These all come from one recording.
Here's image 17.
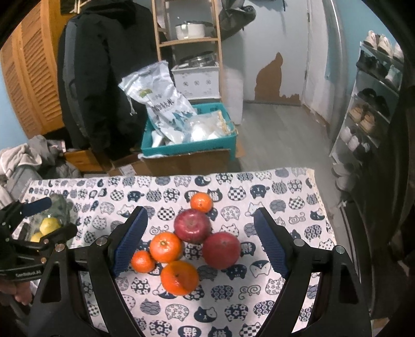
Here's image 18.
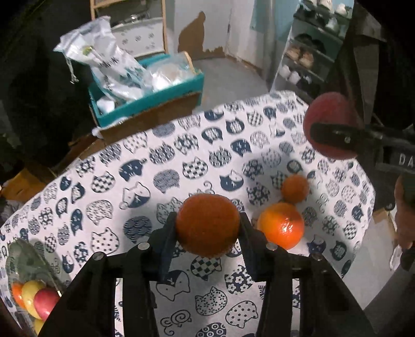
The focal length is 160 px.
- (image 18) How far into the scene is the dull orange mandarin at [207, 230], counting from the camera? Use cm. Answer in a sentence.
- Looking through the camera, the dull orange mandarin at [207, 230] is about 9.0 centimeters away.
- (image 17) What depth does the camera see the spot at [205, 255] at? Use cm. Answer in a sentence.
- Judging by eye, the spot at [205, 255] is 24.8 centimeters from the camera.
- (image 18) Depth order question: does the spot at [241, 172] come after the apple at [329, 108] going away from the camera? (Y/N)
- Y
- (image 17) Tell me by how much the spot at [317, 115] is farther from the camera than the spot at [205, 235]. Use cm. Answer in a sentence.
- The difference in camera distance, the spot at [317, 115] minus the spot at [205, 235], is 98.3 centimeters.
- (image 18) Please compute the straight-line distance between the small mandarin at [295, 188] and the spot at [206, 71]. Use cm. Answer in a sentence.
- The vector from the small mandarin at [295, 188] to the spot at [206, 71] has a length of 137.5 centimeters.
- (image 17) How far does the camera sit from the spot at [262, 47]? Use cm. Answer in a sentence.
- The camera is separated from the spot at [262, 47] by 108.7 centimeters.
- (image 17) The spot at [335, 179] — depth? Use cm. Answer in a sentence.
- From the lens, the spot at [335, 179] is about 76.6 centimeters away.
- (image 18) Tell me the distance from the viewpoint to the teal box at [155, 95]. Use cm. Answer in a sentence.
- Seen from the camera, the teal box at [155, 95] lies at a depth of 37.9 centimeters.
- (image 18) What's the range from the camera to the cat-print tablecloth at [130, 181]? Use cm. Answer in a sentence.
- The z-distance from the camera to the cat-print tablecloth at [130, 181] is 22.0 centimeters.
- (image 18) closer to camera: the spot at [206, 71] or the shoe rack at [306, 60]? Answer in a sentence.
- Between the spot at [206, 71] and the shoe rack at [306, 60], the lens is nearest to the shoe rack at [306, 60].
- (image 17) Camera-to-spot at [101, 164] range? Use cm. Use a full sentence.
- The camera's distance to the spot at [101, 164] comes out to 91.2 centimeters.
